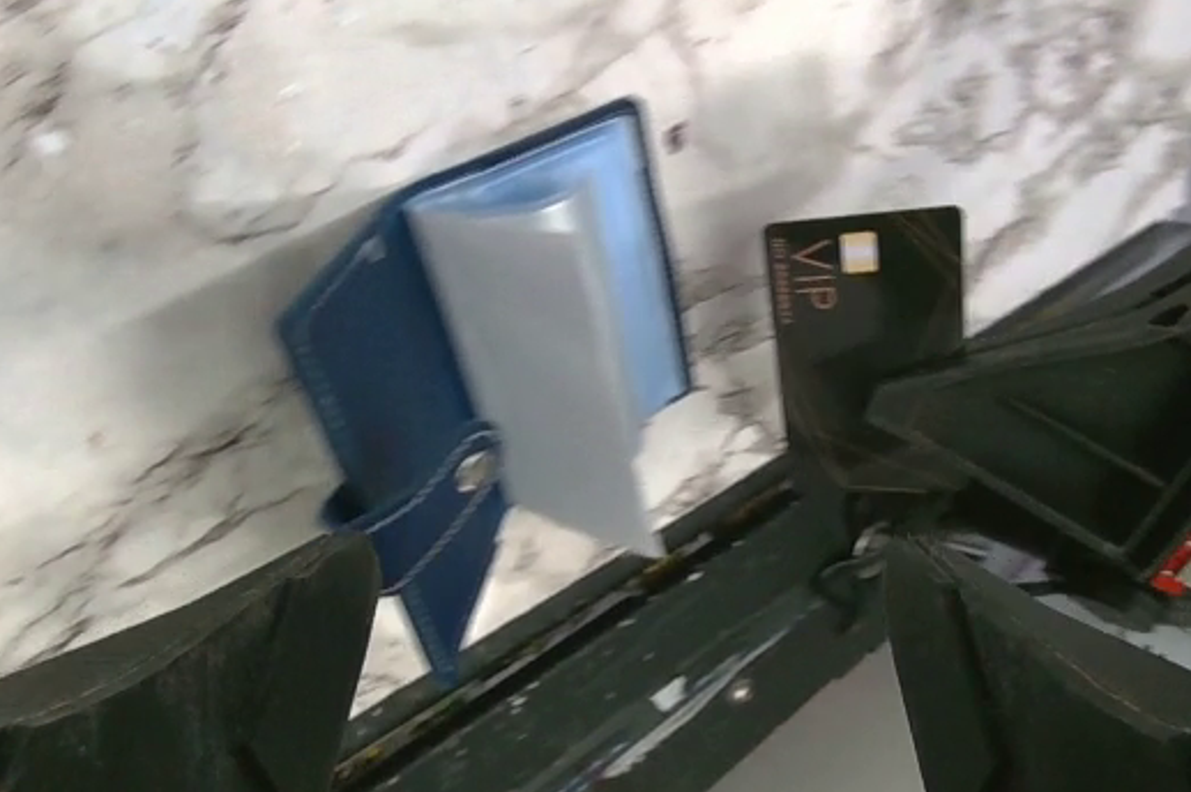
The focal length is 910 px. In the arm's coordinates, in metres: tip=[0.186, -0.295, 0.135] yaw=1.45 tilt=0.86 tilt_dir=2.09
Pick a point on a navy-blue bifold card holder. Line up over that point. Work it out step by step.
Navy-blue bifold card holder: pixel (489, 348)
Spot straight below the gripper: (386, 417)
Error right in the image ≈ 0.039 m
Error up in the image ≈ 0.005 m
Image right, in the arm's axes = (cos(yaw), sin(yaw)) = (cos(1.45), sin(1.45)) = (0.121, 0.993)
Image up, in the arm's axes = (-sin(yaw), cos(yaw)) = (-0.993, 0.121)
Move = error right * image right + error up * image up = 0.039 * (0.121, 0.993) + 0.005 * (-0.993, 0.121) = (0.000, 0.039) m
Goal = tip + move = (0.186, -0.295) + (0.000, 0.039) = (0.186, -0.256) m
Length of the move = sqrt(0.000^2 + 0.039^2) = 0.039 m
Already lined up (within 0.02 m)? 0.039 >= 0.02, so no
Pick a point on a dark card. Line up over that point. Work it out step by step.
Dark card: pixel (862, 286)
Spot straight below the gripper: (386, 417)
Error right in the image ≈ 0.125 m
Error up in the image ≈ 0.017 m
Image right, in the arm's axes = (cos(yaw), sin(yaw)) = (cos(1.45), sin(1.45)) = (0.121, 0.993)
Image up, in the arm's axes = (-sin(yaw), cos(yaw)) = (-0.993, 0.121)
Move = error right * image right + error up * image up = 0.125 * (0.121, 0.993) + 0.017 * (-0.993, 0.121) = (-0.002, 0.126) m
Goal = tip + move = (0.186, -0.295) + (-0.002, 0.126) = (0.184, -0.169) m
Length of the move = sqrt((-0.002)^2 + 0.126^2) = 0.126 m
Already lined up (within 0.02 m)? 0.126 >= 0.02, so no
